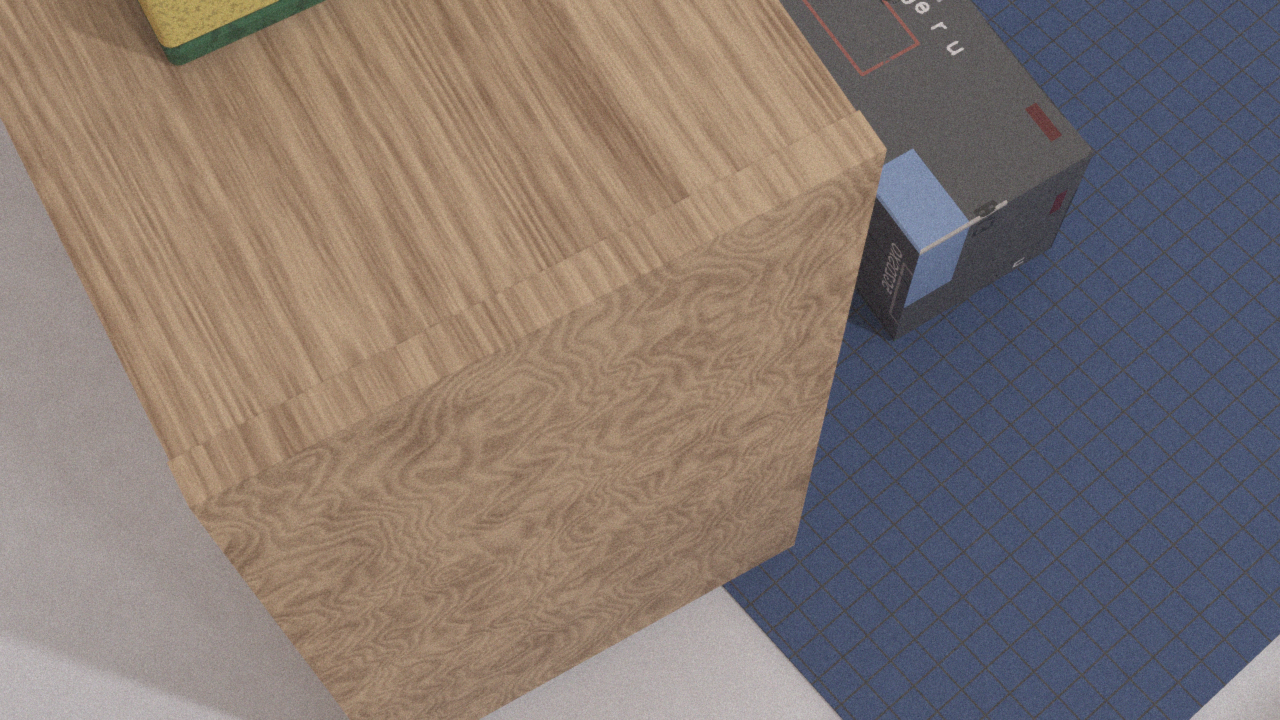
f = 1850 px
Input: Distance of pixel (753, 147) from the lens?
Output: 14.9 in
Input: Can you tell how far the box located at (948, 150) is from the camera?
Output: 24.0 in
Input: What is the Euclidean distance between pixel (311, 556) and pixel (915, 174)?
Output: 11.0 in
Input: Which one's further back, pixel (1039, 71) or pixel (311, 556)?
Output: Pixel (1039, 71)
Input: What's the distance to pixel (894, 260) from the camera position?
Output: 24.4 in
